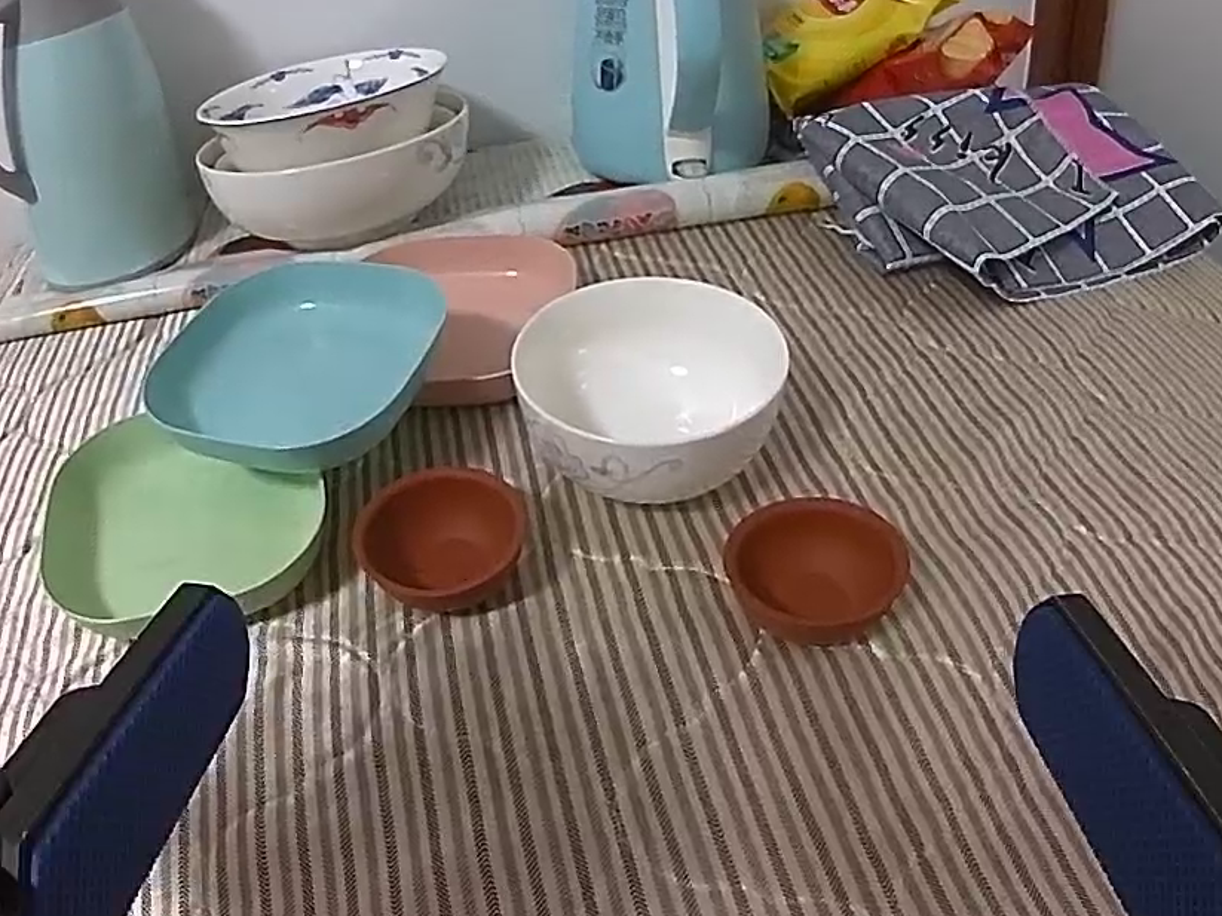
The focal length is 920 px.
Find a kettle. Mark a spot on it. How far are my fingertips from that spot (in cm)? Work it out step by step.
Where the fingertips would meet: at (637, 587), depth ≈ 12.9 cm
Kettle: at (665, 70), depth ≈ 58.3 cm
Forward = object depth - fingertip depth = 58.3 - 12.9 = 45.4 cm
Right of the fingertips ≈ 2.2 cm
Down from the fingertips ≈ -21.0 cm
Straight-line distance = sqrt(forward^2 + right^2 + down^2) = sqrt(45.4^2 + 2.2^2 + (-21.0)^2) = 50.1 cm
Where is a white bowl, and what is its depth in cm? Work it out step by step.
Location: (649, 385)
Edges: (515, 391), (783, 391)
Apparent size = 783 - 515 = 268 px
Actual size ≈ 11.6 cm
Depth = focal length * actual size / apparent size = 920 * 11.6 / 268 = 39.8 cm
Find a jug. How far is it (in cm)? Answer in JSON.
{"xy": [95, 164], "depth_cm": 53.0}
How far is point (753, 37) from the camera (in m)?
0.620
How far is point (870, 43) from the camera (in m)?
0.660
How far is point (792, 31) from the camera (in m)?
0.681
